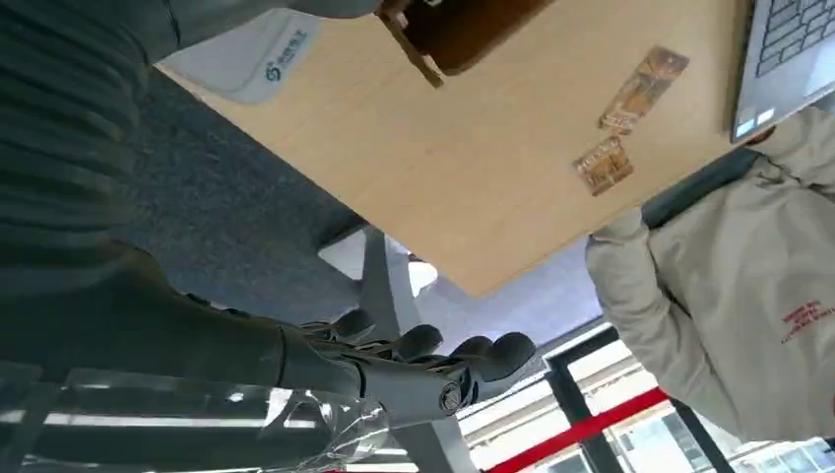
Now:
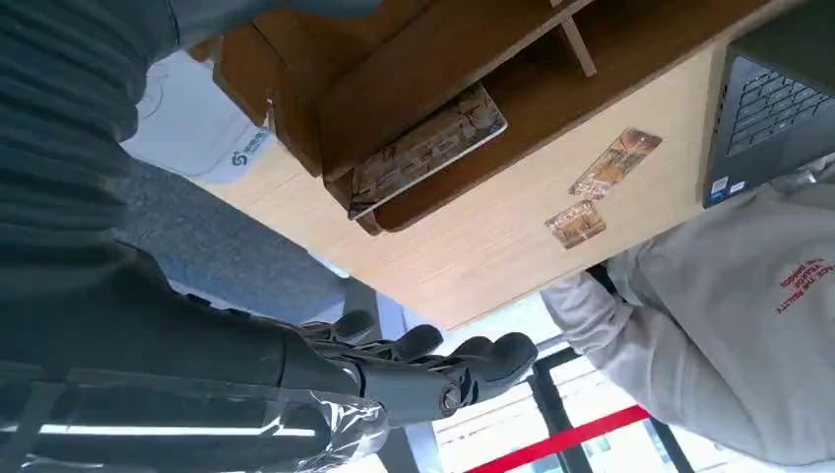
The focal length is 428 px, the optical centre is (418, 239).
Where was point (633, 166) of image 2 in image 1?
[660, 93]
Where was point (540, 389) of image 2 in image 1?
[558, 384]
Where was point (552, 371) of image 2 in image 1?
[571, 365]
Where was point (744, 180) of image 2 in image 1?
[773, 107]
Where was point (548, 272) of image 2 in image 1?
[575, 226]
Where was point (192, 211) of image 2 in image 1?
[202, 218]
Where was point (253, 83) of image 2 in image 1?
out of view
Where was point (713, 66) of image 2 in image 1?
out of view
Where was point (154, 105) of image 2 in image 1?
hidden
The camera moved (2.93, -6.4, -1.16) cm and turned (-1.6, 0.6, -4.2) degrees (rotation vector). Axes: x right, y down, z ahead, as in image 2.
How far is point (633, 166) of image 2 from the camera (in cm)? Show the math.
Match in image 1: (660, 93)
Lens distortion: small
Corrected for the turn = (660, 93) rotated by (1.6, -0.6, 4.2) degrees = (667, 99)
Shift in y = 99 - 166 = -67 px
Pixels from centre = 99 - 239 = -140 px
Depth = (focal length * move down - pixels from centre * move ahead) / shift = (428 * (-6.4) - (-140) * (-1.16)) / (-67) = (-2739.2 - 162.4) / (-67) = -2901.6 / (-67) = 43.3 cm
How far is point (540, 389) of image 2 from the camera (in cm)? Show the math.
Match in image 1: (558, 384)
Lens distortion: small
Corrected for the turn = (558, 384) rotated by (1.6, -0.6, 4.2) degrees = (541, 380)
Shift in y = 380 - 389 = -9 px, too small to triangulate
Depth: about 366.1 cm
